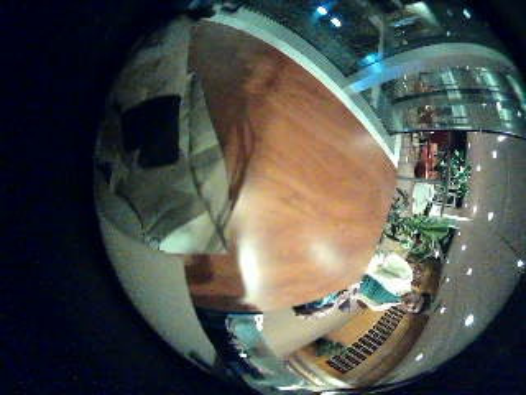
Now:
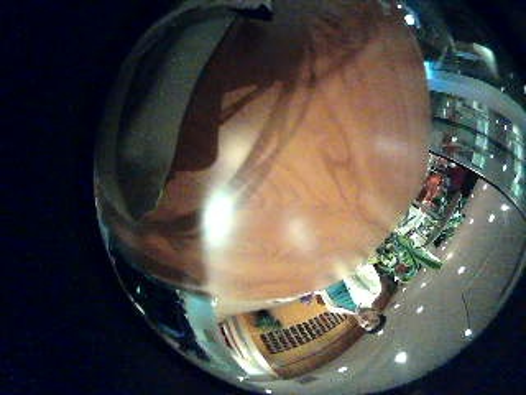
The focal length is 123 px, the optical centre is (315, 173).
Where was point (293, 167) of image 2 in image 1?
[268, 206]
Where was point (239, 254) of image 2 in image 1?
[260, 258]
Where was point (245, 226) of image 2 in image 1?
[258, 239]
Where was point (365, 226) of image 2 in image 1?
[342, 222]
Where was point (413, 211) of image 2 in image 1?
[420, 187]
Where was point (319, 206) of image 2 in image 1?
[292, 219]
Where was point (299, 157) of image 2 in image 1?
[269, 201]
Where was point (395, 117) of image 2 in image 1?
[316, 153]
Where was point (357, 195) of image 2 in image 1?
[314, 205]
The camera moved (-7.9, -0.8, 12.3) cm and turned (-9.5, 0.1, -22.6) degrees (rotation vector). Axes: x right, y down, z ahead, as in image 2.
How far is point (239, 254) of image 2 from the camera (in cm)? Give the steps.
Same point in image 1: (260, 258)
Lens distortion: too large to triangulate
Depth by eye: about 10.7 cm
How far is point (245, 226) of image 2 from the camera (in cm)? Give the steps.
Same point in image 1: (258, 239)
Lens distortion: too large to triangulate
Depth by eye: about 9.8 cm
